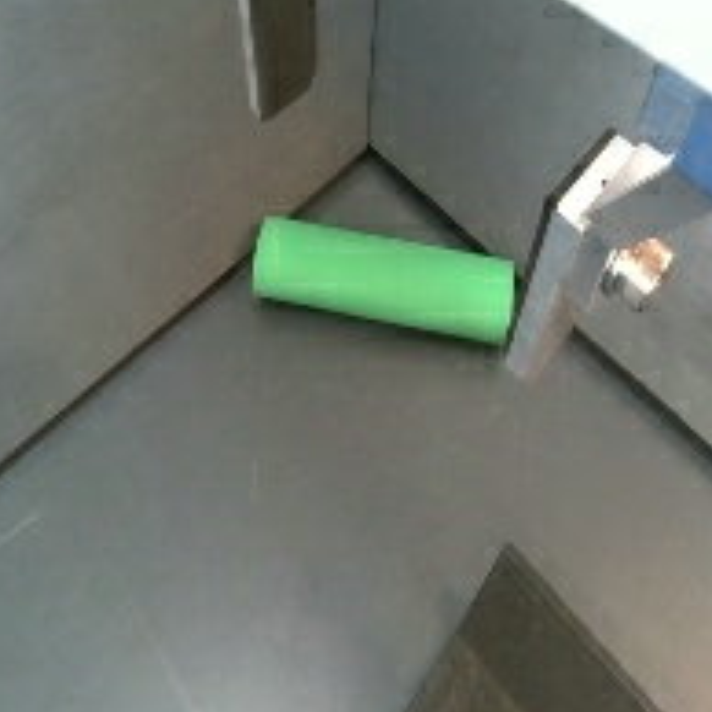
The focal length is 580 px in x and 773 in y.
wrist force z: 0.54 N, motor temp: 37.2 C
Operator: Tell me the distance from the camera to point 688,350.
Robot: Roughly 30.8 centimeters
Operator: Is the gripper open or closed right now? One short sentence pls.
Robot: The gripper looks open, with its jaws spread apart.
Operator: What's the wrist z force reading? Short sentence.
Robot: The wrist z force reads 0.54 N.
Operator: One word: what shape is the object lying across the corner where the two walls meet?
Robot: Cylinder
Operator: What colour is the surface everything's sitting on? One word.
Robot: Grey
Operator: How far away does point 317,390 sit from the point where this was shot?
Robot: Roughly 33.0 centimeters
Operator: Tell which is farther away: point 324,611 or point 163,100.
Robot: Point 163,100
